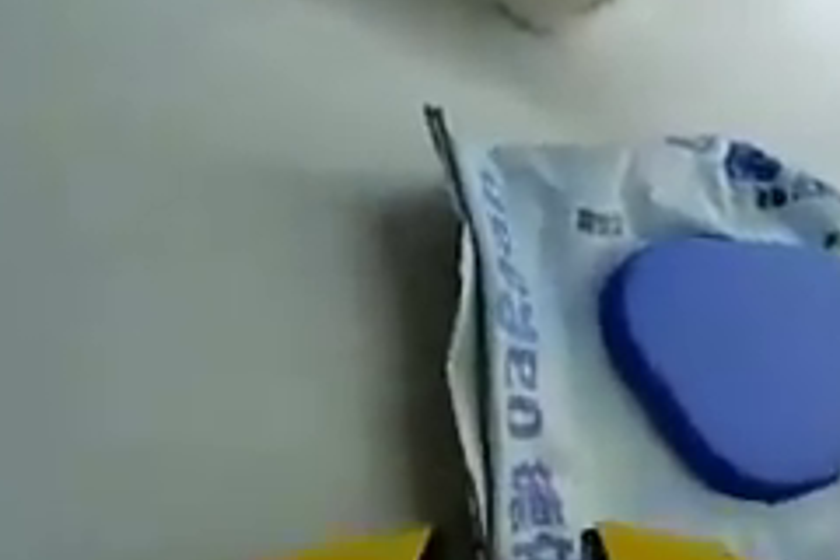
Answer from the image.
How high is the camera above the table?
The camera is at 136mm.
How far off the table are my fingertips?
The tips are 19mm up.
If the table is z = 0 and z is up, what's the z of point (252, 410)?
Its height is 0mm.
